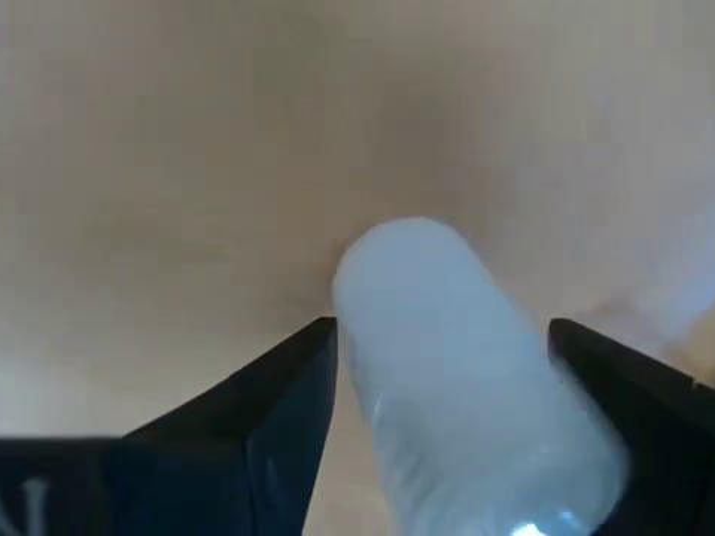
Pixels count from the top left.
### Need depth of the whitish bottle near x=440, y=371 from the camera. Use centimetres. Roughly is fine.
9 cm

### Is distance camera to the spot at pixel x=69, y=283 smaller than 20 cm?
Yes

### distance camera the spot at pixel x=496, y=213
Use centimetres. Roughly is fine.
11 cm

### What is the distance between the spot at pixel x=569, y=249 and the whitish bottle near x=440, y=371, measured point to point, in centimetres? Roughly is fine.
5 cm

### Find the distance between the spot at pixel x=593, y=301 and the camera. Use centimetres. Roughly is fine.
12 cm

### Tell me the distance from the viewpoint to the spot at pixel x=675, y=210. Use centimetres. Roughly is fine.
11 cm

